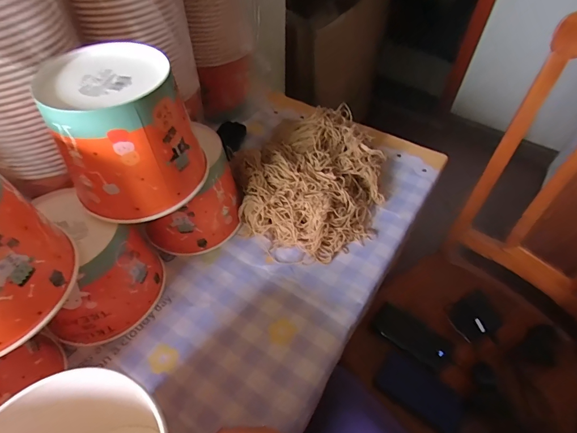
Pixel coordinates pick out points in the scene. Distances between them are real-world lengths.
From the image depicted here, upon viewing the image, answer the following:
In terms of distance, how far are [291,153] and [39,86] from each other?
0.358 meters

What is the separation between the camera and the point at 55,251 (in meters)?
0.352

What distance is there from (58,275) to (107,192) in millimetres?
94

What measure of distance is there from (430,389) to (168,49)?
73.9cm

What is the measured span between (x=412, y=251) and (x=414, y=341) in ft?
0.851

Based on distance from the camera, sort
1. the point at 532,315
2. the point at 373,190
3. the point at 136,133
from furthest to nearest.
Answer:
the point at 532,315 → the point at 373,190 → the point at 136,133

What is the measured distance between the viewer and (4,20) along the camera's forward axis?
347 millimetres

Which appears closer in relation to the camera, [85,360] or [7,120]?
[7,120]

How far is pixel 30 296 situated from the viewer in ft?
1.049

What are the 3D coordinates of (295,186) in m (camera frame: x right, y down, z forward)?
(0.010, -0.046, 0.558)

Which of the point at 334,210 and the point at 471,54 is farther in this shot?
the point at 471,54

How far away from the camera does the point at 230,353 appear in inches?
17.80

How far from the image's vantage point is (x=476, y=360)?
71.4 centimetres

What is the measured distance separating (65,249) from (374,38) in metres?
1.442

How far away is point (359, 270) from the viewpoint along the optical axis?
1.740ft

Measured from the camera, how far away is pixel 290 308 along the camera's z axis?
0.492m

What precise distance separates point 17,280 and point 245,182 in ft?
1.108

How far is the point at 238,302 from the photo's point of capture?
0.496m

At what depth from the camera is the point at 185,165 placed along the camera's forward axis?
41.4cm

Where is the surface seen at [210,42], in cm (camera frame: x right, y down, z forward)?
(-13.5, -30.3, 62.9)

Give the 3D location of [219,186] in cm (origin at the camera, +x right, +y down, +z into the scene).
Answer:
(-9.6, -4.2, 50.2)

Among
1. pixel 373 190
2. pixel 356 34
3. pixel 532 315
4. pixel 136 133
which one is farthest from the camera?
pixel 356 34

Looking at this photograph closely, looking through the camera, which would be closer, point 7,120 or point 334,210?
point 7,120
